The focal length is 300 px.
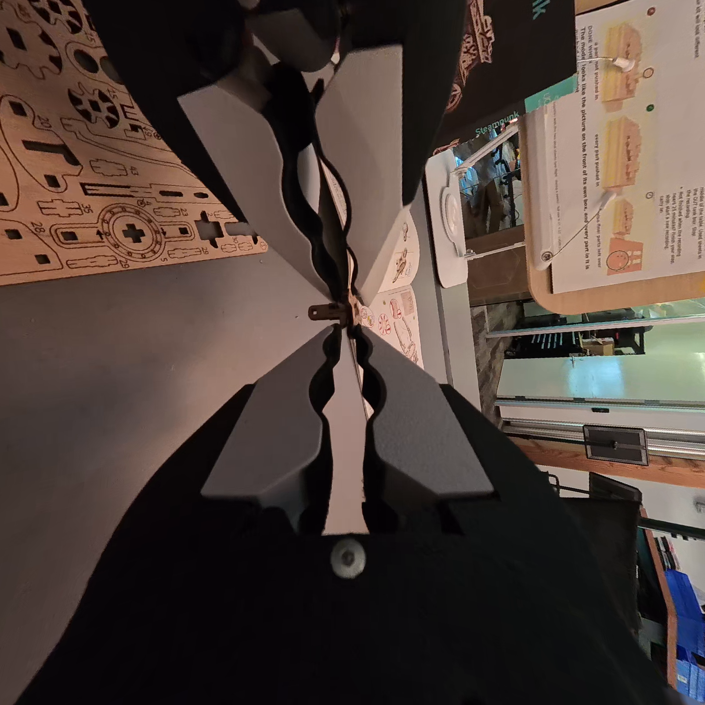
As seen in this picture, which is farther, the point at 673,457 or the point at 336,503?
the point at 673,457

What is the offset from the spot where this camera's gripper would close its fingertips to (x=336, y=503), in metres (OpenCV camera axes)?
(-0.011, 0.136, 0.088)

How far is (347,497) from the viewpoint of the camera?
253 mm

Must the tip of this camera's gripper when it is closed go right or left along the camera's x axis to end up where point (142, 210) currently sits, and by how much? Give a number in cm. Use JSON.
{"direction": "left", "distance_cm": 9.5}

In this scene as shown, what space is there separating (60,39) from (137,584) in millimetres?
191

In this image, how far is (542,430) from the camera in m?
4.188

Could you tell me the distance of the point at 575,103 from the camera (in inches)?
12.76

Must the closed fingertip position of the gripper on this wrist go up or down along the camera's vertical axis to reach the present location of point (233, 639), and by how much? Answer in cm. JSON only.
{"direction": "down", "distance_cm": 5.4}

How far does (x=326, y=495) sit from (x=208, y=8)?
239 millimetres

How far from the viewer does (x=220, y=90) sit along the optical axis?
8.2 cm

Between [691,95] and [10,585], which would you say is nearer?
[10,585]

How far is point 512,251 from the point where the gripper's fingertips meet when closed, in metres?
2.670

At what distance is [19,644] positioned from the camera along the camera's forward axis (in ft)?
0.337

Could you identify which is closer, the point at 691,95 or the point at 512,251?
the point at 691,95

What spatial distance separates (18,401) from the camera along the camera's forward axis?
0.344ft

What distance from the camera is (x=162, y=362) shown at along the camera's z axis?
142 millimetres

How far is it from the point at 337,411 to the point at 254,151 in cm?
19.1

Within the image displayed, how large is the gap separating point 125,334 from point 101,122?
90 millimetres

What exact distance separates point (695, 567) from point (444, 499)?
6339mm

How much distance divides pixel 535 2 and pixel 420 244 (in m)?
0.224

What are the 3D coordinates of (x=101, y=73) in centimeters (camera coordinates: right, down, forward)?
(-10.7, -11.8, 12.6)

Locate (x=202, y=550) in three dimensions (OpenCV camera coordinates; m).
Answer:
(-0.028, 0.037, 0.055)

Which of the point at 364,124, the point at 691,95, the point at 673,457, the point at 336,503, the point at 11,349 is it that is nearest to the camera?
the point at 364,124

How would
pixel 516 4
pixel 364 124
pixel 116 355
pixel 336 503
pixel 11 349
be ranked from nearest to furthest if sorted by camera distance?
pixel 364 124 → pixel 11 349 → pixel 116 355 → pixel 336 503 → pixel 516 4

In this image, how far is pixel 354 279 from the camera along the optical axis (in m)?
0.134

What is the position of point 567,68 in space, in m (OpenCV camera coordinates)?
(0.189, -0.249, 0.259)

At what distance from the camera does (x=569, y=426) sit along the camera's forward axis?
389.2 centimetres
